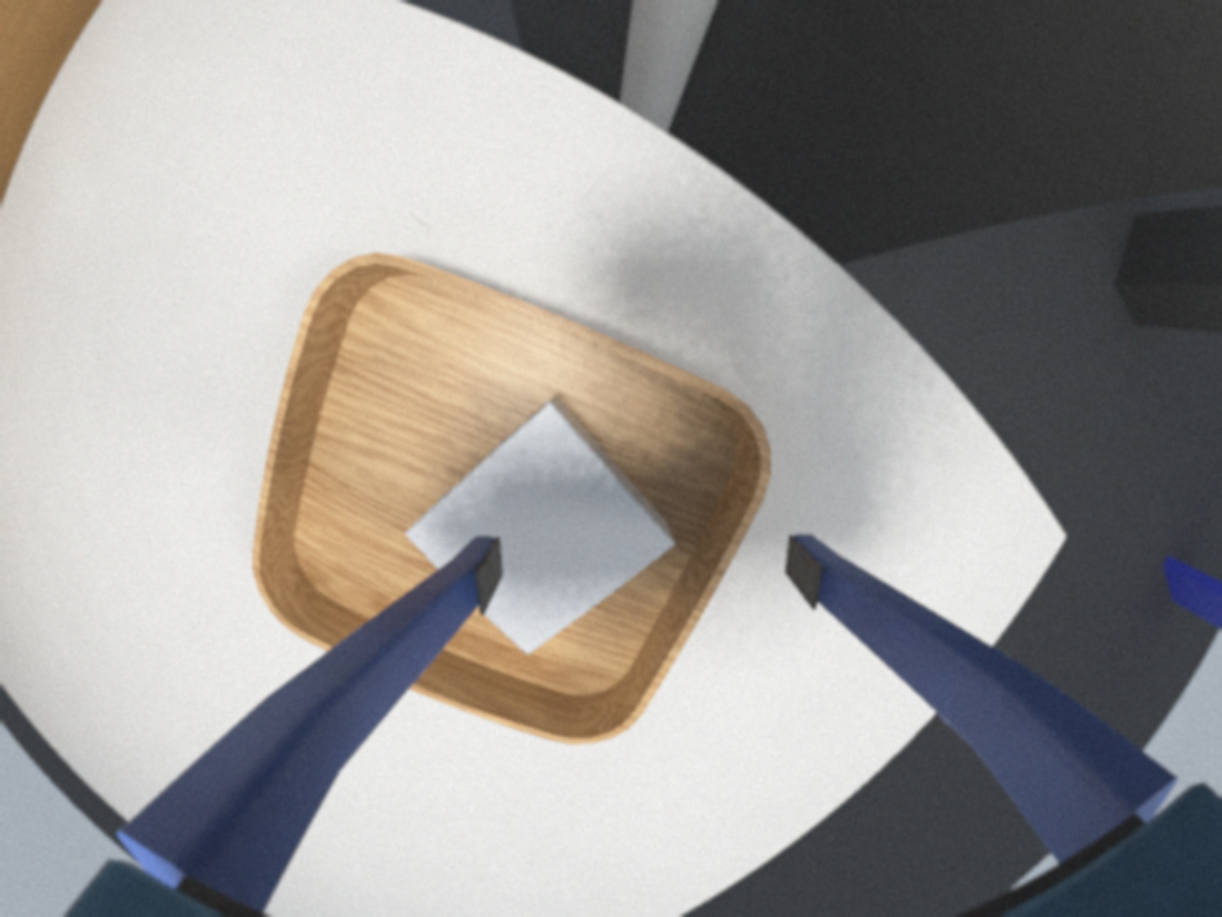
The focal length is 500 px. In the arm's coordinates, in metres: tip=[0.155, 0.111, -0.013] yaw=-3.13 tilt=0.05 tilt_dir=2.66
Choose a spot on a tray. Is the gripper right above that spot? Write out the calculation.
Tray: at (432, 413)
Going straight down, the gripper lands at: (638, 526)
Offset right in the image ≈ -0.078 m
Offset up in the image ≈ 0.036 m
Image right, in the arm's axes = (cos(yaw), sin(yaw)) = (cos(-3.13), sin(-3.13)) = (-1.000, -0.012)
Image up, in the arm's axes = (-sin(yaw), cos(yaw)) = (0.012, -1.000)
Move = offset right · image right + offset up · image up = -0.078 · (-1.000, -0.012) + 0.036 · (0.012, -1.000) = (0.078, -0.035) m
New position = tip + move = (0.155, 0.111) + (0.078, -0.035) = (0.233, 0.076) m
Distance to move = √(0.078² + (-0.035)²) = 0.085 m
Lined up (within 0.02 m)? 0.085 ≥ 0.02, so no
